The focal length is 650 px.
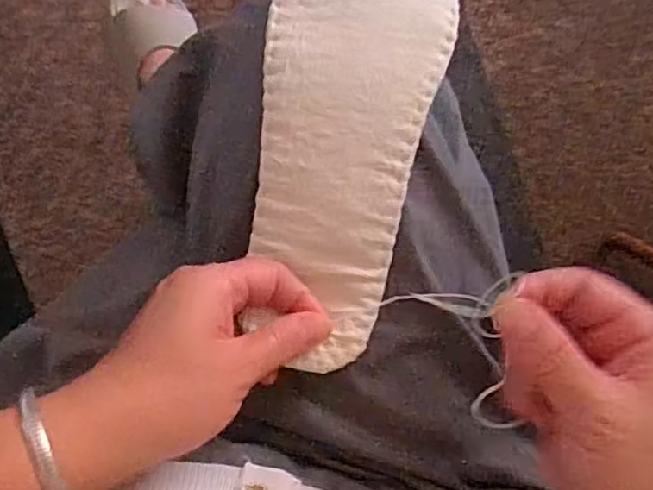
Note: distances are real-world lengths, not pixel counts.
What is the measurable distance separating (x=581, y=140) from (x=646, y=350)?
29.67 inches

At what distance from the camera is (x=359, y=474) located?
1.013ft

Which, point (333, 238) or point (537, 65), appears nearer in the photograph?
point (333, 238)

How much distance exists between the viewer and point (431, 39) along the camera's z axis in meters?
0.316

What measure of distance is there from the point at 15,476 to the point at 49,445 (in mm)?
16

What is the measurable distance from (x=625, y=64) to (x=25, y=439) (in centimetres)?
92.4

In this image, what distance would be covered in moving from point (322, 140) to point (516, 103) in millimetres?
714

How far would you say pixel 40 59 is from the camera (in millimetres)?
930

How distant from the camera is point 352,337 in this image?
0.305 metres

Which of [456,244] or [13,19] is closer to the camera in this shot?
[456,244]

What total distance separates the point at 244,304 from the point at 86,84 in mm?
768

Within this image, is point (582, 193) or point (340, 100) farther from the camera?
point (582, 193)

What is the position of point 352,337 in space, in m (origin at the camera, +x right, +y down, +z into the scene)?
(0.012, 0.044, 0.305)

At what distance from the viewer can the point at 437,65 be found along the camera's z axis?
0.314 m

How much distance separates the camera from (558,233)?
38.47 inches

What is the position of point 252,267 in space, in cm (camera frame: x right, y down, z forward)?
(-3.3, 1.1, 28.8)

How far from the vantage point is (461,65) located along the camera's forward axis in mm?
981

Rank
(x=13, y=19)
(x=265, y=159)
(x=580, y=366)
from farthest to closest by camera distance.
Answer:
(x=13, y=19) > (x=265, y=159) > (x=580, y=366)

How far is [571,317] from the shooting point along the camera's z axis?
0.265 m

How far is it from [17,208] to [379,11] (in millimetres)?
784

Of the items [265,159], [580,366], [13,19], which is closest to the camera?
[580,366]

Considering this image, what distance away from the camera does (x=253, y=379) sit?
27.0 centimetres

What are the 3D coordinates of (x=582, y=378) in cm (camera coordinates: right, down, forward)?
(9.3, 4.9, 24.1)
